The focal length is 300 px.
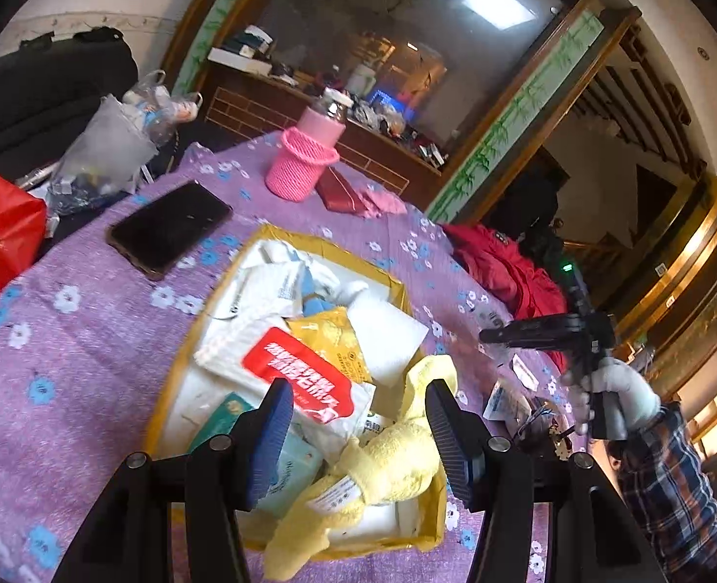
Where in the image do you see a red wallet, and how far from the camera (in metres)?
(339, 196), 0.530 metres

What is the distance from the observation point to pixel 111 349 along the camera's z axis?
0.521 ft

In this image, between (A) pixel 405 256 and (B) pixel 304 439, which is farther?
(A) pixel 405 256

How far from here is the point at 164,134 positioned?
31.40 inches

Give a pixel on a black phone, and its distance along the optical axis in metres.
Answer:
(168, 228), 0.255 metres

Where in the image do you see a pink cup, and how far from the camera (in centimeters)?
(300, 164), 41.4 centimeters

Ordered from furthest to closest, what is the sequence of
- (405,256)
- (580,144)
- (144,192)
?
(580,144) → (405,256) → (144,192)

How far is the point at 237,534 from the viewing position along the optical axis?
0.150ft

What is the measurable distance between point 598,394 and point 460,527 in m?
0.197

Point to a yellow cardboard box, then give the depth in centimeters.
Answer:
(286, 237), 32.4 centimeters

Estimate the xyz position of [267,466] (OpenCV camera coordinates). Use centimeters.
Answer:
(-2.8, 5.3, 7.8)

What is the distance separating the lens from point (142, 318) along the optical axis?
0.191 meters

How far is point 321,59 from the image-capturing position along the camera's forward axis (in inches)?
42.87

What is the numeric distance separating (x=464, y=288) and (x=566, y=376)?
34.7cm

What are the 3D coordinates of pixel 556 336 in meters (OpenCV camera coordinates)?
(0.208, 0.045, 0.264)

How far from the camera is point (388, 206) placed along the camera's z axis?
611 mm

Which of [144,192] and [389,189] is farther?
[389,189]

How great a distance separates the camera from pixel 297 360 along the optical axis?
0.614 ft

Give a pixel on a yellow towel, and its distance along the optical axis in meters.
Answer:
[388, 463], 0.152 meters

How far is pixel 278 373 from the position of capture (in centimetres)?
17.8

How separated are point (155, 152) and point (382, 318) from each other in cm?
83.2

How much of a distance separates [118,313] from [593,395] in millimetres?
451
